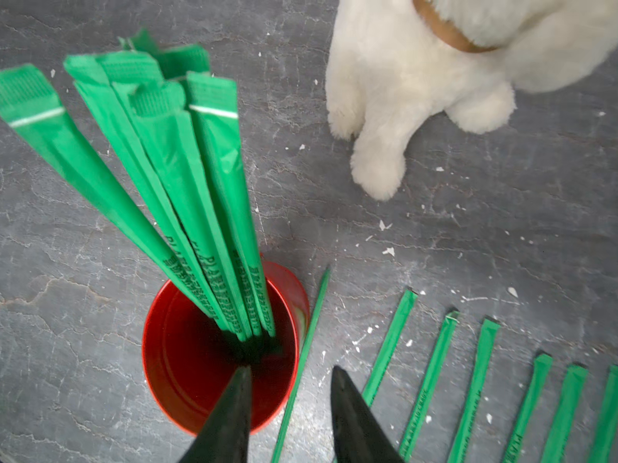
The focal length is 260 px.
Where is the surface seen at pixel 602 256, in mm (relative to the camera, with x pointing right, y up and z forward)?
(259, -21, 246)

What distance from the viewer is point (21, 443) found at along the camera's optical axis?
0.255 metres

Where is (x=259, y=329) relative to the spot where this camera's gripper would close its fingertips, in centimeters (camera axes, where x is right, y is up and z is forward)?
(-2.7, -0.8, 6.9)

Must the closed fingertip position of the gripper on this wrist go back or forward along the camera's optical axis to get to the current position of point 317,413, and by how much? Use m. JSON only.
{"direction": "back", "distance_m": 0.025}

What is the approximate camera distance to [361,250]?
10.13 inches

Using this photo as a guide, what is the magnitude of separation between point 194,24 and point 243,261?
1.050 feet

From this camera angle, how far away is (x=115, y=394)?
255 millimetres

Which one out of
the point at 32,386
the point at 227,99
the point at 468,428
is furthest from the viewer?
the point at 32,386

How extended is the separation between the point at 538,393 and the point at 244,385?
279 millimetres

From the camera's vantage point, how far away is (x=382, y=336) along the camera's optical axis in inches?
9.74

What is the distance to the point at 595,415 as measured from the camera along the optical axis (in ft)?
0.763

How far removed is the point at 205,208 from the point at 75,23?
1.357 ft

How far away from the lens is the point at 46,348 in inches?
10.41

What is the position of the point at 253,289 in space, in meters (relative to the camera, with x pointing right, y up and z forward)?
(-0.028, -0.027, 0.127)

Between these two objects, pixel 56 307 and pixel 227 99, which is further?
pixel 56 307

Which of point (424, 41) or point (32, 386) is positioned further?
point (32, 386)

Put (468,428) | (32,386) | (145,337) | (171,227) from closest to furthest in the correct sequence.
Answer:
(171,227) → (145,337) → (468,428) → (32,386)

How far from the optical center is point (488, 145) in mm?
262

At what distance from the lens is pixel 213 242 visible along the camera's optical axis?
3.87 inches

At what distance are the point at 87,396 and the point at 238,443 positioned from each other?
1.002 feet

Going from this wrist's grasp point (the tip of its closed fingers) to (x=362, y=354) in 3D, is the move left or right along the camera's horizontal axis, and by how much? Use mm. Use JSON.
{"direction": "right", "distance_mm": 54}

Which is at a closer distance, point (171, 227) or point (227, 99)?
point (227, 99)

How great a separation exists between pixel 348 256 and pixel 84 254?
28.8cm

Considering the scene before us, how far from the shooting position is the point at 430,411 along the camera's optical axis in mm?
239

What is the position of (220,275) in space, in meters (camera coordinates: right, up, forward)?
(-0.039, -0.018, 0.111)

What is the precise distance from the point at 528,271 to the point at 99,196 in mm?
317

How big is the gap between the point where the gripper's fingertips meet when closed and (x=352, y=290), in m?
0.165
